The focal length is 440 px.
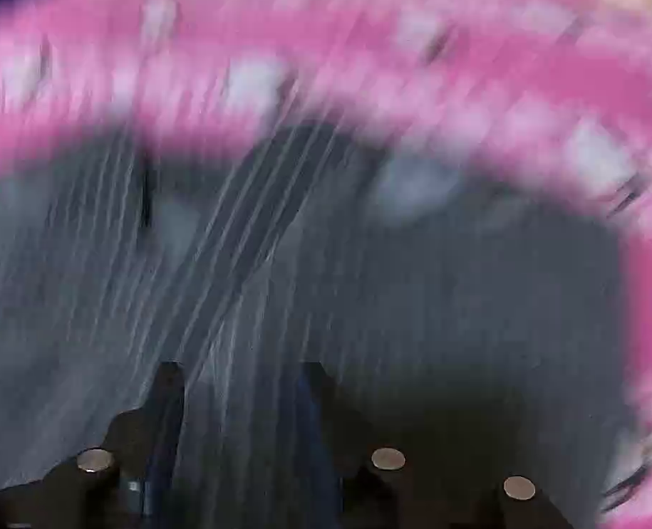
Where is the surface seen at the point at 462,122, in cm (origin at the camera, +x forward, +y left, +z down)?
(20.3, -7.0, -6.9)

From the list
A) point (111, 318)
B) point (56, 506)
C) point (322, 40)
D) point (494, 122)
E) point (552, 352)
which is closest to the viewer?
point (56, 506)

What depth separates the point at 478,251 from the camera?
16.4cm

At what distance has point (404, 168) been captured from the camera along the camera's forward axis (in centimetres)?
18.3

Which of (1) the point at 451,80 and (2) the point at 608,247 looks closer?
(2) the point at 608,247

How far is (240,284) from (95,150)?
0.119 meters

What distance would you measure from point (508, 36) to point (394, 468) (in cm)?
27.1

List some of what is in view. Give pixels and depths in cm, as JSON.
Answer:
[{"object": "garment", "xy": [444, 294], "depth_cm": 15.6}]

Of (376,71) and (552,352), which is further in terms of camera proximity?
(376,71)

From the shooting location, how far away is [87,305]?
0.543 feet

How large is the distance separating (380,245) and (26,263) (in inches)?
6.45

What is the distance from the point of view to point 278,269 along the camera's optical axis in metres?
0.163

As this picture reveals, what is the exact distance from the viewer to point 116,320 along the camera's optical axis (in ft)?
0.529

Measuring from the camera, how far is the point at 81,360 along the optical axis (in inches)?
5.90

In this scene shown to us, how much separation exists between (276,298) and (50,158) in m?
0.164

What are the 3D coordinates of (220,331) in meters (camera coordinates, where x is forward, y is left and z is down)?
(0.150, 0.037, 0.024)

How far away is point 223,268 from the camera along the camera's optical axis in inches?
6.55

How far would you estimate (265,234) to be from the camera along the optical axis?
172mm
